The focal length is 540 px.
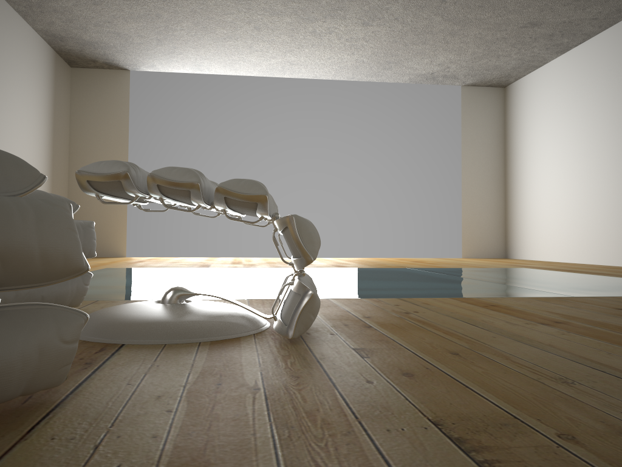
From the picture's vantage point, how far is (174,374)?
96 centimetres

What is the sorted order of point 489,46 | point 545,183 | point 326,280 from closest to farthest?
point 326,280, point 489,46, point 545,183

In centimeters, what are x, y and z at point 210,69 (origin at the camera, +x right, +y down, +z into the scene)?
(-131, -192, 702)

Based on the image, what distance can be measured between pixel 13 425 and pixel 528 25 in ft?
19.4

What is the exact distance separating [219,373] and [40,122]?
5.86 metres

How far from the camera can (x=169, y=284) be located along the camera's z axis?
9.29 ft

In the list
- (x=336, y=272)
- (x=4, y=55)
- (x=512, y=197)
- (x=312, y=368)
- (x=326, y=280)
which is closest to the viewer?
(x=312, y=368)

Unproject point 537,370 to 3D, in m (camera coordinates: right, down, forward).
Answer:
(0.42, 0.29, 1.01)

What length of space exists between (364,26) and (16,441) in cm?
549

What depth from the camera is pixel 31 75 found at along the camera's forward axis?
566 centimetres

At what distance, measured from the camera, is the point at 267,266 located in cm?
494

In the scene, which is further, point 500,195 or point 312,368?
point 500,195

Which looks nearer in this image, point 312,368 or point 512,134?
point 312,368

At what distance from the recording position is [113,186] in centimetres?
128

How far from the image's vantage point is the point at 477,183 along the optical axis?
7.64 m

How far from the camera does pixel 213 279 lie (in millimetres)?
3238

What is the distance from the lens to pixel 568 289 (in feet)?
9.00

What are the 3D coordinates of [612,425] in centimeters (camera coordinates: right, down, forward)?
(40, 27, 71)

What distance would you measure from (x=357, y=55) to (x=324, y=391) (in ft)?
19.7

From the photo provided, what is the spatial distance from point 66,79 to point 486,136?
18.7 ft

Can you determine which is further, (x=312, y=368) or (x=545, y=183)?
(x=545, y=183)

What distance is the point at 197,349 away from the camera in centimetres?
117

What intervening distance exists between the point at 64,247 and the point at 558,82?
6.77 metres
